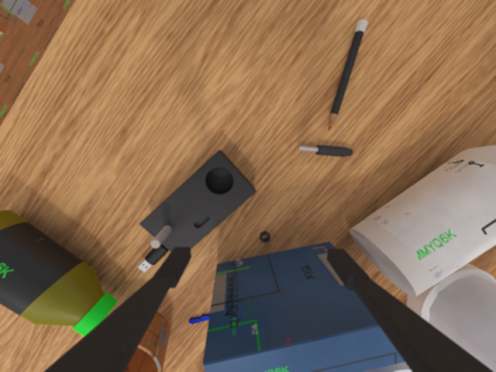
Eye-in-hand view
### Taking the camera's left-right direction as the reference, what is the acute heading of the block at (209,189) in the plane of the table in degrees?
42

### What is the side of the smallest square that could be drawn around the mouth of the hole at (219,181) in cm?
2

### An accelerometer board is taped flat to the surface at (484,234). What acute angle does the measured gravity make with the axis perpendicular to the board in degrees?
5

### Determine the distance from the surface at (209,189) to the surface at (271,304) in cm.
10

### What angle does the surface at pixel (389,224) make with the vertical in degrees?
14

